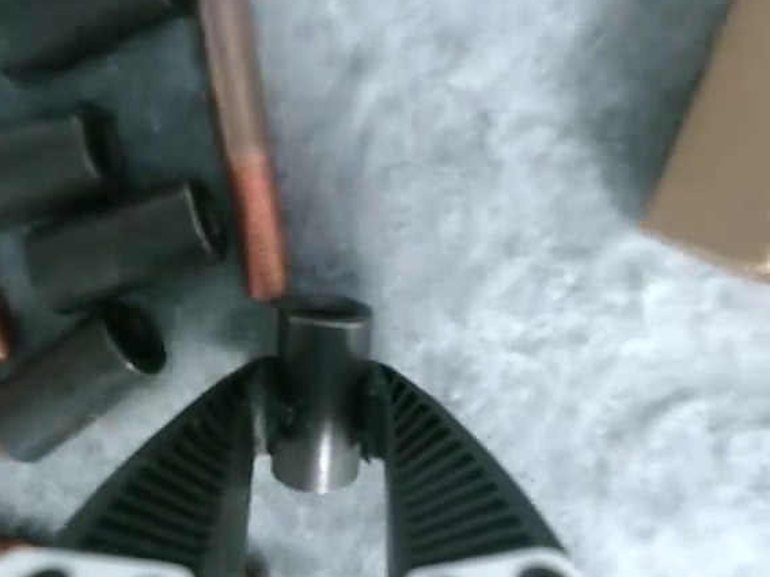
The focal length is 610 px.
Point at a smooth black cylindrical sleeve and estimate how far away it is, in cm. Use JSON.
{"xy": [80, 376], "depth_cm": 11.6}
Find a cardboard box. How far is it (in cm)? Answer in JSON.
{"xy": [710, 204], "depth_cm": 9.7}
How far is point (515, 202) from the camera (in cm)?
11.9
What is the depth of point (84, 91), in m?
0.12
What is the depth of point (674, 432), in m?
0.13
